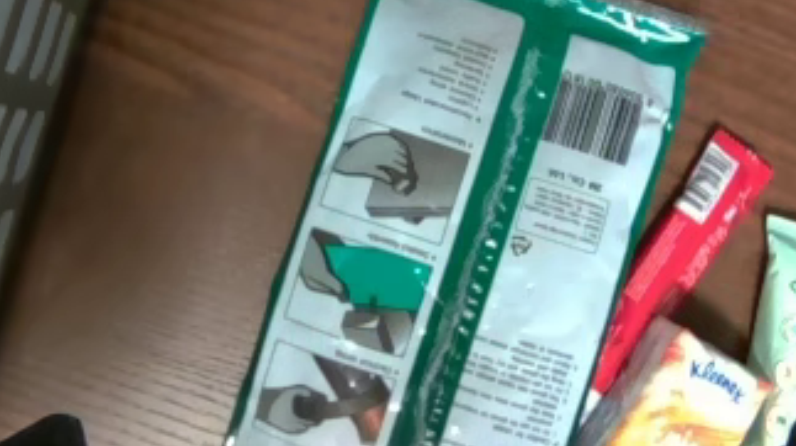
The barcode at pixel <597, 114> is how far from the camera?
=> approx. 328 mm
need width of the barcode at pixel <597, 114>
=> approx. 34 mm
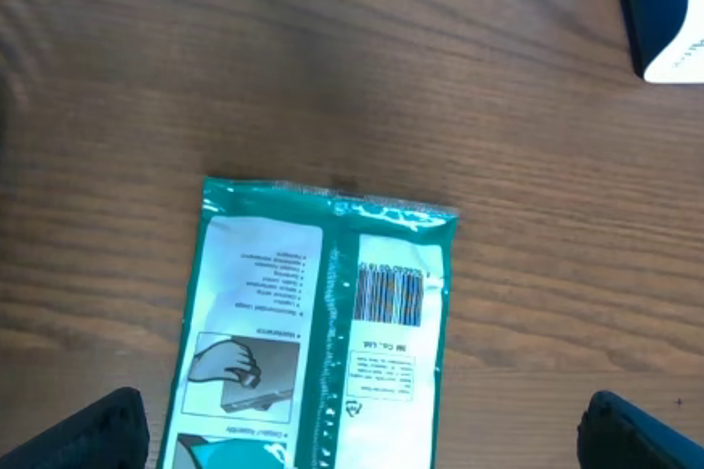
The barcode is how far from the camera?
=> approx. 278 mm
